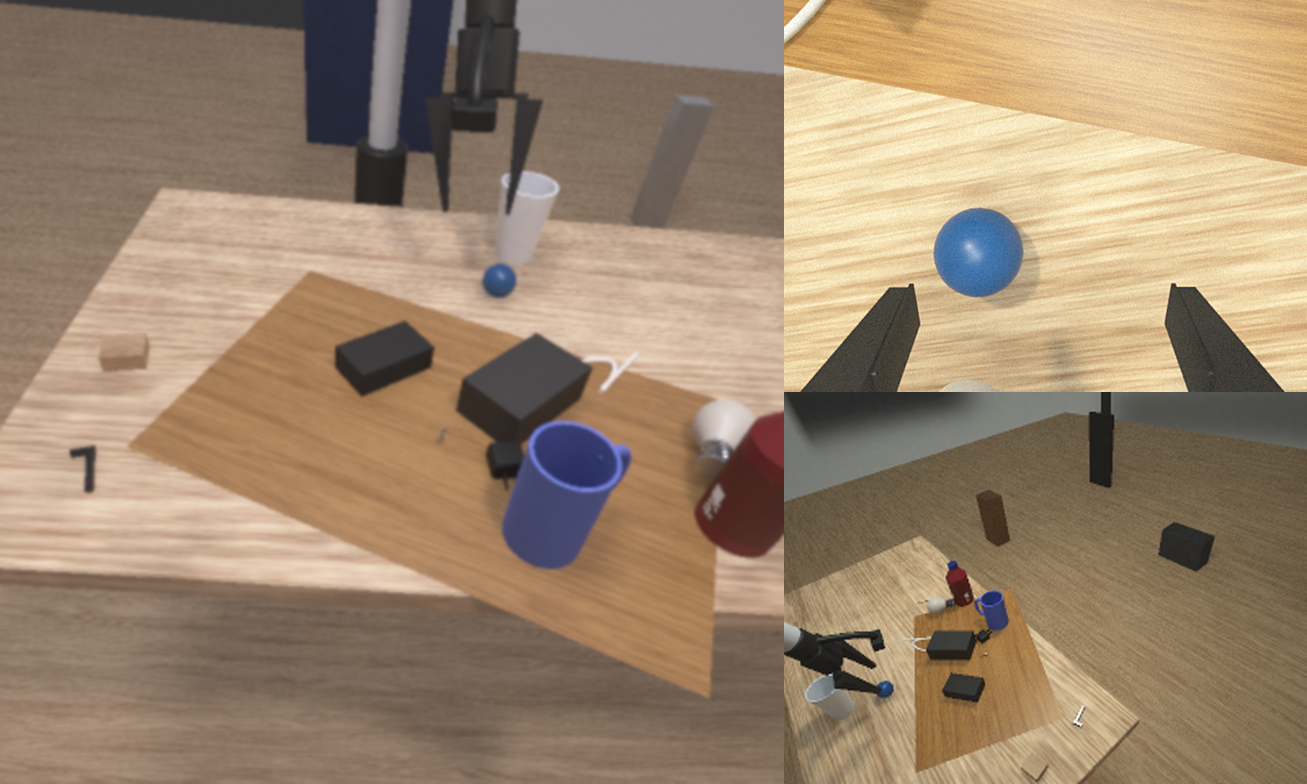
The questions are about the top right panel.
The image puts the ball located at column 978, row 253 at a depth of 0.188 m.
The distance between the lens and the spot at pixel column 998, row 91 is 0.217 m.
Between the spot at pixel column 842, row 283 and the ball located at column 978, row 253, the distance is 0.106 m.
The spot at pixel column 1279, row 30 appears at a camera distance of 0.197 m.
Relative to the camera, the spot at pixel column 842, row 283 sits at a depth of 0.246 m.
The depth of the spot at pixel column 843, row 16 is 0.221 m.
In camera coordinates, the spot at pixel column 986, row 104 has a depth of 0.219 m.
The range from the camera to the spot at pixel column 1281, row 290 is 0.215 m.
